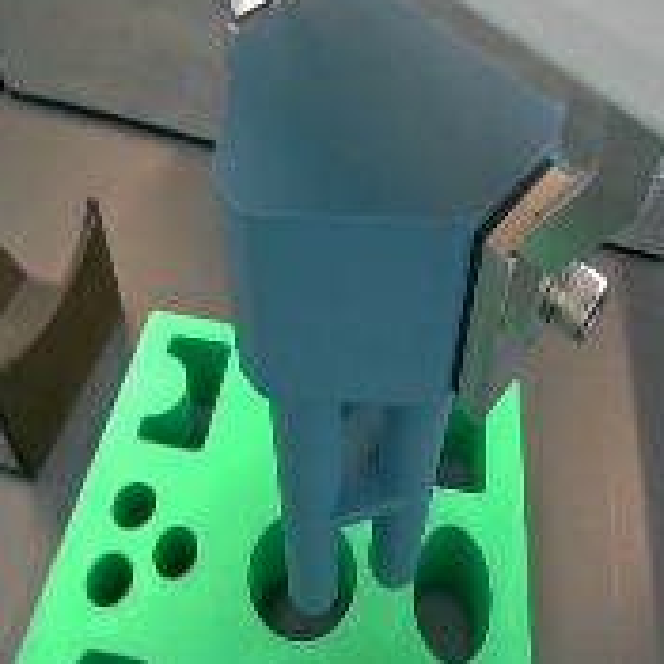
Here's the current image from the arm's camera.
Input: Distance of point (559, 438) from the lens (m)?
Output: Roughly 0.392 m.
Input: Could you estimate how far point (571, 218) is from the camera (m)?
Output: Close to 0.104 m.
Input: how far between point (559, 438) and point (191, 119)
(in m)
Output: Straight line: 0.384 m.
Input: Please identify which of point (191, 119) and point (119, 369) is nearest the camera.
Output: That's point (119, 369).
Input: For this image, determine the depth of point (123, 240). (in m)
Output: It's roughly 0.488 m from the lens.
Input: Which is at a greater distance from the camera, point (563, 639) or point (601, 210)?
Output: Point (563, 639) is further away.
